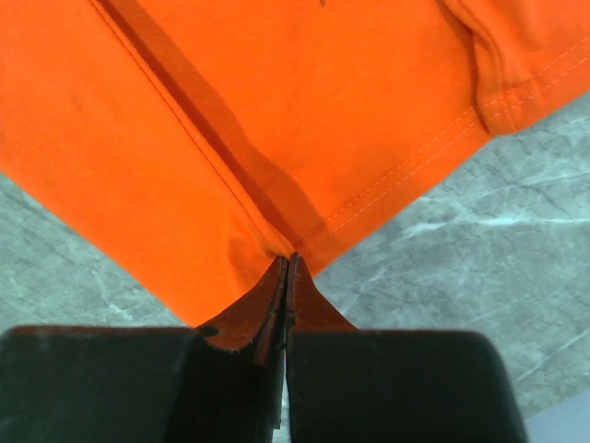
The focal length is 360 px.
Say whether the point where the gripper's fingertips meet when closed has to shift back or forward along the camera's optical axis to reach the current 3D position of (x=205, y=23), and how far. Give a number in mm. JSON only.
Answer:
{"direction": "back", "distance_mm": 18}

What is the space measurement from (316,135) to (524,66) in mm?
81

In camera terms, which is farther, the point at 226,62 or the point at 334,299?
the point at 334,299

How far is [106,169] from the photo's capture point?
151 mm

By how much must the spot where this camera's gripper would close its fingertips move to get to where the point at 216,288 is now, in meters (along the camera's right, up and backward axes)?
(-0.037, -0.015, -0.030)

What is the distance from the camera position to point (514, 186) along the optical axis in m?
0.17

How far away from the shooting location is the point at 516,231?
0.18m

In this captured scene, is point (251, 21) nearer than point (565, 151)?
Yes

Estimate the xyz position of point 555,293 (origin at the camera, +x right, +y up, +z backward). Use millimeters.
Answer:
(142, -41, -201)

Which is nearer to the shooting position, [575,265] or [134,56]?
[134,56]

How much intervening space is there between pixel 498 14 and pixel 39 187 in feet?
0.63

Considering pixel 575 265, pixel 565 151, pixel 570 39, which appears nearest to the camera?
pixel 570 39

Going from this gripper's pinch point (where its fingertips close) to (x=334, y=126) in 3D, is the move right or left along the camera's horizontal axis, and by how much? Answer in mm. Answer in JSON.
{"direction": "right", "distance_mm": 19}

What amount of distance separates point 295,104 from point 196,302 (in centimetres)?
10.8

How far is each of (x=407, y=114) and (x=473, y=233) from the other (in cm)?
7.3

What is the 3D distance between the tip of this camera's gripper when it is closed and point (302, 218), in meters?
0.03

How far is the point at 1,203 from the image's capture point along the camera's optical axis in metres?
0.16

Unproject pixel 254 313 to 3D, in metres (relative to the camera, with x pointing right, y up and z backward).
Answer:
(-0.011, -0.022, -0.087)

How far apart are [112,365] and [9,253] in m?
0.18

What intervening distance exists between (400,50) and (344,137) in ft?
0.13

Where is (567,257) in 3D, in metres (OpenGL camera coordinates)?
(0.142, -0.020, -0.191)

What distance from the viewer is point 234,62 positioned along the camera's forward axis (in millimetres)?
137

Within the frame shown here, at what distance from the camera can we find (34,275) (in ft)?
0.57

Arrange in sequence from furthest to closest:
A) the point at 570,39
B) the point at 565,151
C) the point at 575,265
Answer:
the point at 575,265 → the point at 565,151 → the point at 570,39

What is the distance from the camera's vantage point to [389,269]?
0.19 meters

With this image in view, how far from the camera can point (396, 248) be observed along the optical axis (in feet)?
0.59

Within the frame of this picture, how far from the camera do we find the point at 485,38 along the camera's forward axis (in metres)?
0.13
